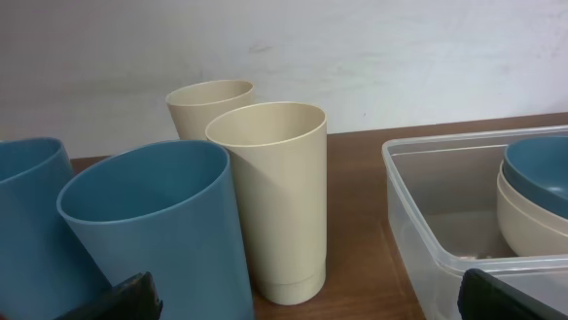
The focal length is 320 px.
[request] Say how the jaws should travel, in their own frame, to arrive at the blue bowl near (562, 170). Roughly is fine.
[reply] 11 inches right; 3 inches down; 10 inches forward.
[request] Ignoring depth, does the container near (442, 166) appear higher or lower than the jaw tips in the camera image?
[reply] Higher.
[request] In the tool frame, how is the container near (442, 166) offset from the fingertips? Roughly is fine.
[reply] 6 inches right; 3 inches down; 10 inches forward.
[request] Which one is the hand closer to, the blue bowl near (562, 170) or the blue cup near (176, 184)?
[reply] The blue cup.
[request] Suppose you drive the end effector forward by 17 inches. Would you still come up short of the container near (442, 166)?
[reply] No.
